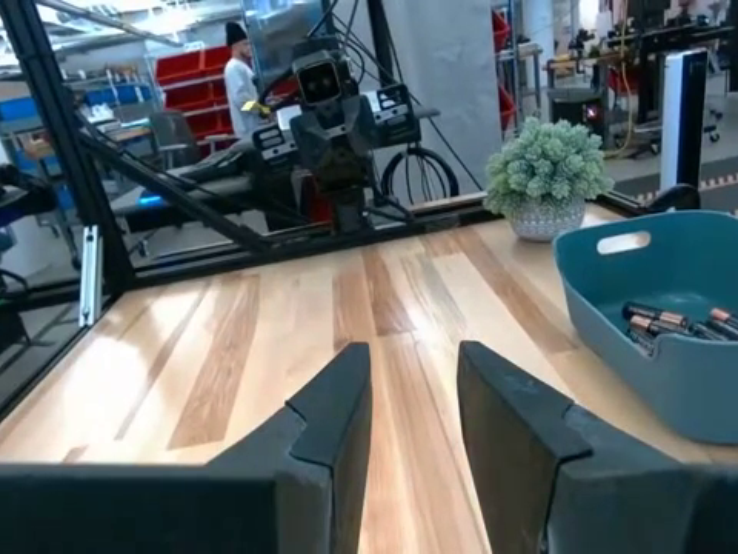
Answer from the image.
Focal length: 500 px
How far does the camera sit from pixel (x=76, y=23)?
4086 mm, roughly.

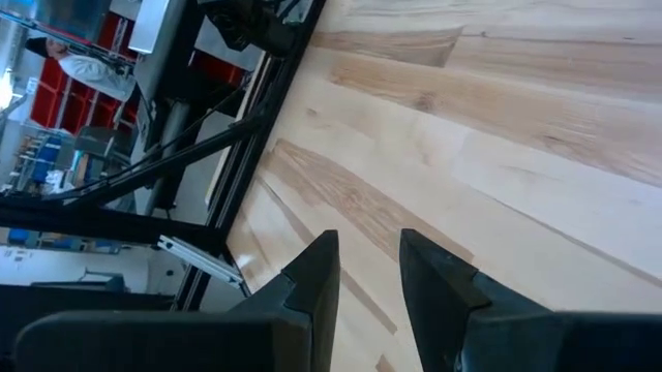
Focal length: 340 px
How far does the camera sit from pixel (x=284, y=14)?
554 mm, roughly.

